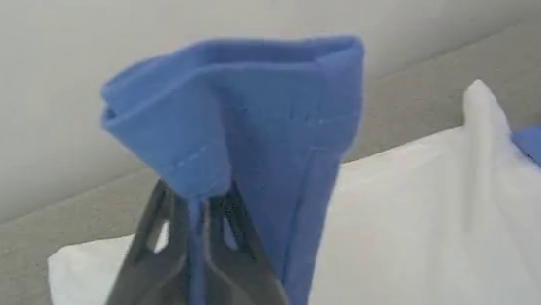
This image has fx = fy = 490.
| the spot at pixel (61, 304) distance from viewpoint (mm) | 293 |
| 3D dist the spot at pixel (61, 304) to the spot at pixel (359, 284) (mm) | 180 |
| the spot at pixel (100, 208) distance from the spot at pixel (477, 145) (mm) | 275 |
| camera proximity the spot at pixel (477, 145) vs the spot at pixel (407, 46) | spot at pixel (477, 145) |
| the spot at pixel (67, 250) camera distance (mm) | 319 |
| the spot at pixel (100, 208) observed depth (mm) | 344 |
